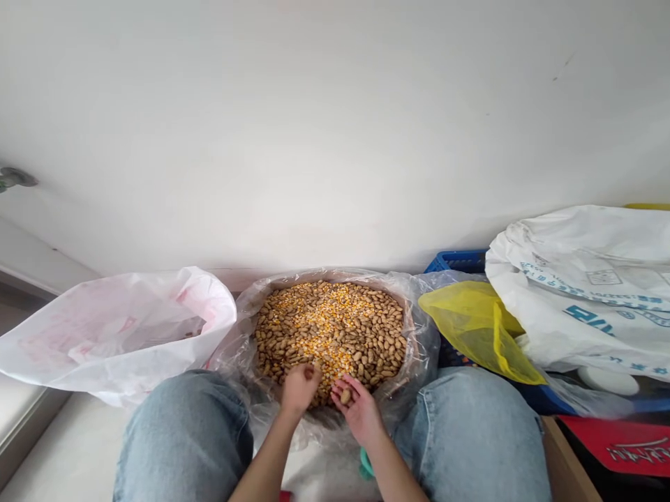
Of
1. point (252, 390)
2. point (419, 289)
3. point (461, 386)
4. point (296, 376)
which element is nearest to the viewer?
point (461, 386)

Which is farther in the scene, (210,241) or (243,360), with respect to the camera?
(210,241)

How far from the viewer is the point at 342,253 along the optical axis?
0.707 m

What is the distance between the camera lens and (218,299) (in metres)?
0.564

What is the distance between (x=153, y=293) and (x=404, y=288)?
2.267 feet

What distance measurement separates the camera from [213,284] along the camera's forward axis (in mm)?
570

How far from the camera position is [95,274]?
2.109ft

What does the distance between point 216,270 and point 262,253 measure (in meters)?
0.202

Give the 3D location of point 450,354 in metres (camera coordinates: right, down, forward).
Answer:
(0.326, 0.393, 0.659)

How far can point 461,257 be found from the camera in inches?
27.55

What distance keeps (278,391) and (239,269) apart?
467mm

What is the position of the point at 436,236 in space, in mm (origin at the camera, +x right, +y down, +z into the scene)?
(297, -57, 679)

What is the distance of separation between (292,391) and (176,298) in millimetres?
491

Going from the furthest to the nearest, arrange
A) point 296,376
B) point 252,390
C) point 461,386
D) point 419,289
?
point 419,289 > point 252,390 > point 296,376 > point 461,386

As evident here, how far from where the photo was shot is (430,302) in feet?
1.850

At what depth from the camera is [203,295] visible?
0.587m

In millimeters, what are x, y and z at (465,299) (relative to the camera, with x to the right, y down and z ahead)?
(290, 145, 518)

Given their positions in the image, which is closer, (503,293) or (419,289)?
(503,293)

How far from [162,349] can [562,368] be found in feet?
2.629

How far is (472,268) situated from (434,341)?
35.9 cm

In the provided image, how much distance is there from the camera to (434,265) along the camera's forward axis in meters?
0.690

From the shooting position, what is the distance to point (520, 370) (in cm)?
40.6
